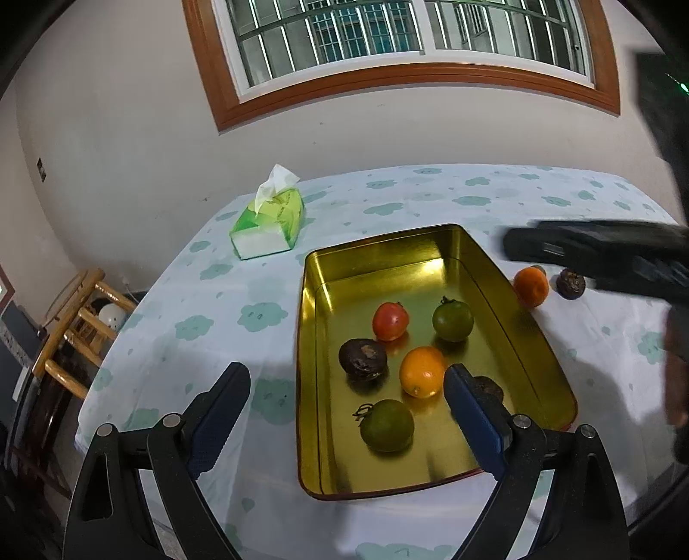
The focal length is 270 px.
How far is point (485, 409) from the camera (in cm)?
7.4
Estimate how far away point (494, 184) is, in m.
0.442
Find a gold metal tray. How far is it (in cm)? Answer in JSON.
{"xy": [508, 302], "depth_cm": 19.4}
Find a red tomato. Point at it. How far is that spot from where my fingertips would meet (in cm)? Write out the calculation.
Where the fingertips would meet: pixel (345, 361), depth ≈ 13.1 cm
Red tomato: pixel (390, 321), depth ≈ 22.3 cm
Ahead = object depth − fingertip depth = 22.3 − 13.1 = 9.2 cm
Right of the fingertips ≈ 3.8 cm
Down from the fingertips ≈ -0.9 cm
Straight-line distance = √(ahead² + right² + down²) = √(9.2² + 3.8² + (-0.9)²) = 10.0 cm
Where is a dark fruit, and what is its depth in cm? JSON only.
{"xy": [571, 282], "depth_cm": 20.6}
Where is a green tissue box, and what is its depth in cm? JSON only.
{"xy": [269, 224], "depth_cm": 36.7}
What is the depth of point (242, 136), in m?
0.759
